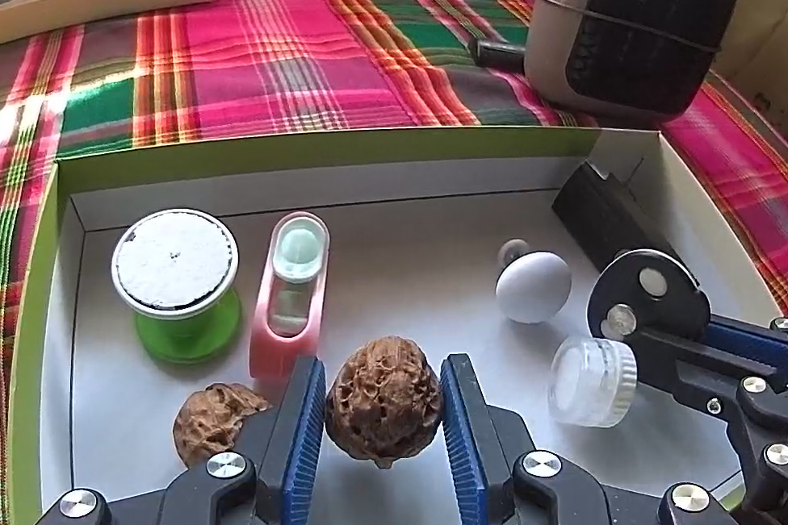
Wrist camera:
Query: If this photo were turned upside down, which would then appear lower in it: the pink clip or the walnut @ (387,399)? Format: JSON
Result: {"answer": "the pink clip"}
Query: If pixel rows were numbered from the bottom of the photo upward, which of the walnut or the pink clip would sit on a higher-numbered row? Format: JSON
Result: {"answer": "the pink clip"}
